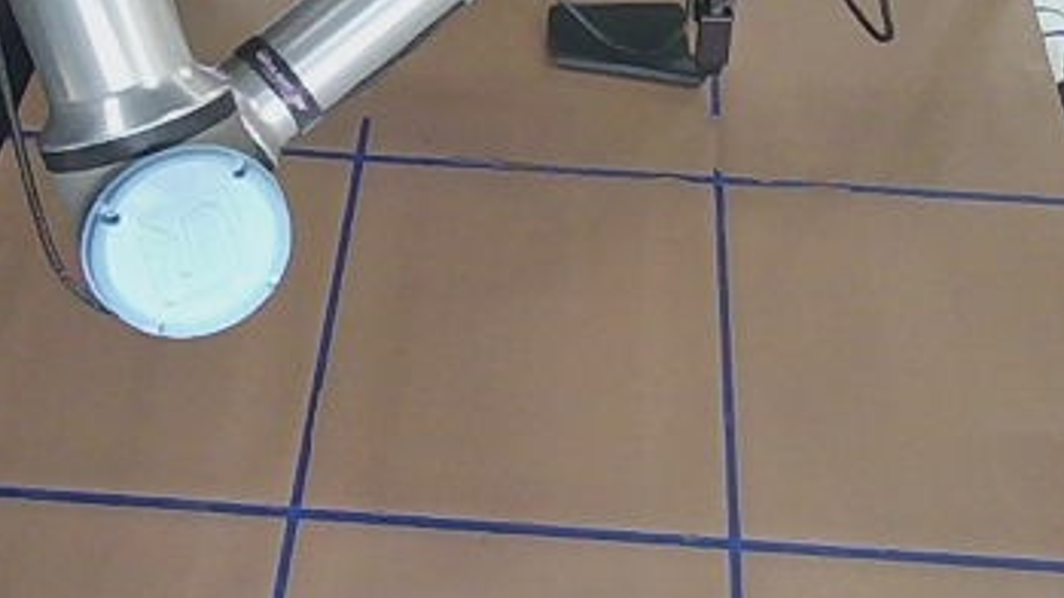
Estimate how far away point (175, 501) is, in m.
1.030
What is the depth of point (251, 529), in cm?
101.5
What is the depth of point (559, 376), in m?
1.098
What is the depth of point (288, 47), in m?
0.807
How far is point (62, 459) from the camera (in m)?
1.056
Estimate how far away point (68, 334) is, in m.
1.128
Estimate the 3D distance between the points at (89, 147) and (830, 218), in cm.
82.4
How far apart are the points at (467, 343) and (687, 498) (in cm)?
25.9
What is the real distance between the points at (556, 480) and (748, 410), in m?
0.199
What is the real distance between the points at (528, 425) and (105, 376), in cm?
41.7
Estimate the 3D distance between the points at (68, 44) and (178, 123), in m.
0.072
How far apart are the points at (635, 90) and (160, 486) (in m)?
0.670
